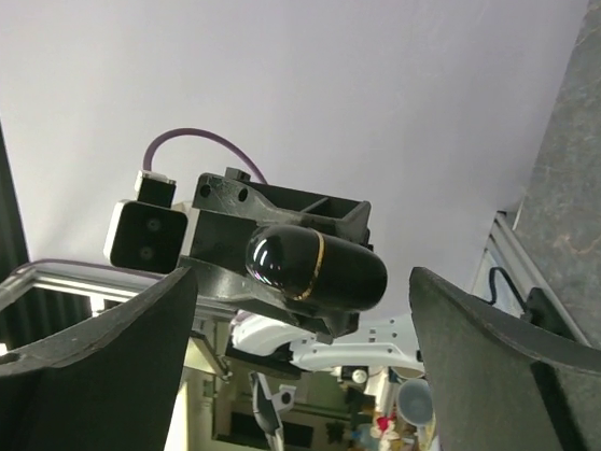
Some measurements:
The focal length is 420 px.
[INFO] nearer of the spot at pixel x=217, y=399 and the spot at pixel x=439, y=47: the spot at pixel x=439, y=47
[INFO] nearest to cam (the spot at pixel x=201, y=70|the spot at pixel x=95, y=355): the spot at pixel x=95, y=355
[INFO] camera range to the spot at pixel x=184, y=215: 0.274 metres
